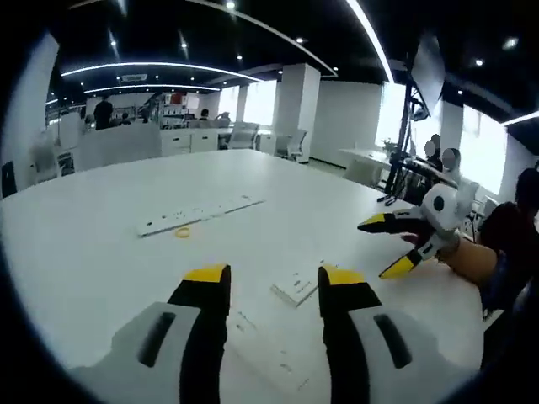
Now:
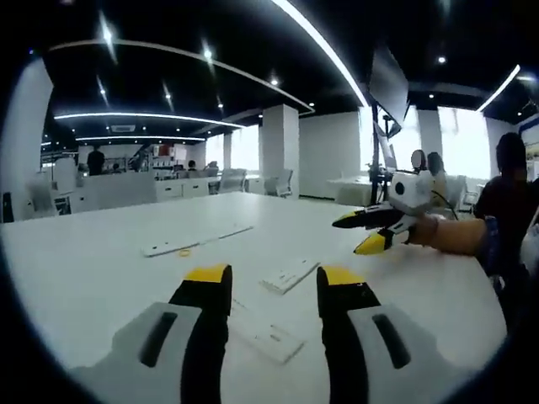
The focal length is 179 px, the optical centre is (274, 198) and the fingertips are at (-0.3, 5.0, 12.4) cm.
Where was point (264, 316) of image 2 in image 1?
[275, 336]
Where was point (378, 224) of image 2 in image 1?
[403, 230]
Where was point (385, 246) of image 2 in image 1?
[410, 270]
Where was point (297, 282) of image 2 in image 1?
[312, 291]
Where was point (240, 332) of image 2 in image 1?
[248, 358]
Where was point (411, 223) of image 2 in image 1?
[439, 246]
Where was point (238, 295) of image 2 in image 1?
[246, 308]
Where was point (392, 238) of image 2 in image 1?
[418, 263]
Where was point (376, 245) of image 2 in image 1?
[402, 271]
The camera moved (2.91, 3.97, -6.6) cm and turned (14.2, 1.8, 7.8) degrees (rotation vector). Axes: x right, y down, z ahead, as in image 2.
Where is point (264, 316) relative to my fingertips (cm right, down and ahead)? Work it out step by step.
Match in image 1: (275, 336)
Lens distortion: too large to triangulate
Depth by eye ~ 16.6 cm
Right of the camera ~ -1.2 cm
Down from the camera ~ 13.0 cm
From the fingertips = (right, down, depth) - fingertips = (-1.2, 13.0, 16.6) - (-0.3, 5.0, 12.4) = (-0.9, 8.0, 4.2) cm
Between the fingers? no
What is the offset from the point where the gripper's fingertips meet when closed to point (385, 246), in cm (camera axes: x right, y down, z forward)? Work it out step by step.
Match in image 1: (410, 270)
Lens distortion: too large to triangulate
Depth by eye ~ 23.0 cm
Right of the camera ~ 17.1 cm
Down from the camera ~ 7.3 cm
From the fingertips = (right, down, depth) - fingertips = (17.1, 7.3, 23.0) - (-0.3, 5.0, 12.4) = (17.4, 2.3, 10.6) cm
Between the fingers? no
